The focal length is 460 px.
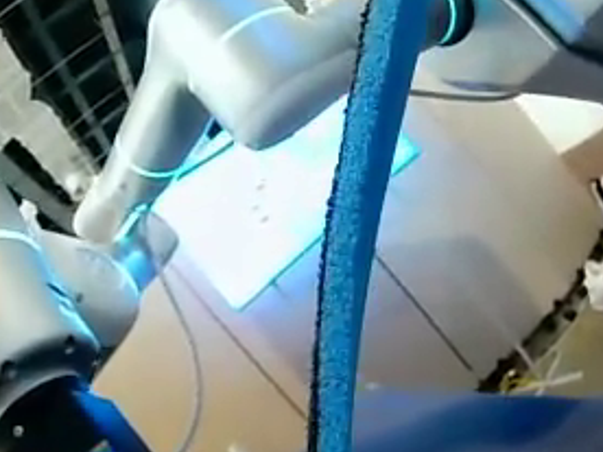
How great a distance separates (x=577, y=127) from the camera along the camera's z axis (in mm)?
2487

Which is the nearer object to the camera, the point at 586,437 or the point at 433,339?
the point at 586,437

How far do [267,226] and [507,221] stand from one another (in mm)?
1364

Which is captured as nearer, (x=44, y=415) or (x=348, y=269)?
(x=348, y=269)

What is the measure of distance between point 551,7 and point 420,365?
6.629 feet

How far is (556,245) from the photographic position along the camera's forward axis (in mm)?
2466

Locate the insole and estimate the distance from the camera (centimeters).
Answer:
(357,232), 7.5 centimeters

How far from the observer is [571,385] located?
163.5 cm

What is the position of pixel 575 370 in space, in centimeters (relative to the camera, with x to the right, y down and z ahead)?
(122.0, 58.8, 171.7)

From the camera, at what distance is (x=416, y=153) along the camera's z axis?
6.325 ft

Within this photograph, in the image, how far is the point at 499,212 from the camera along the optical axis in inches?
95.27

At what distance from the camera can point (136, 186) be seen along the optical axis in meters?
0.579

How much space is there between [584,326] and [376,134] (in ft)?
8.079

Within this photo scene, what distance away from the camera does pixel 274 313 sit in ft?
7.144

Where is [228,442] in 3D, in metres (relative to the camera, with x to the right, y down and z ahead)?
(-0.375, 1.040, 2.062)

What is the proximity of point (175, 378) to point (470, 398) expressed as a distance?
5.978 feet

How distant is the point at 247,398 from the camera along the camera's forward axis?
2.150 metres

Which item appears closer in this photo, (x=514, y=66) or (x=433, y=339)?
(x=514, y=66)
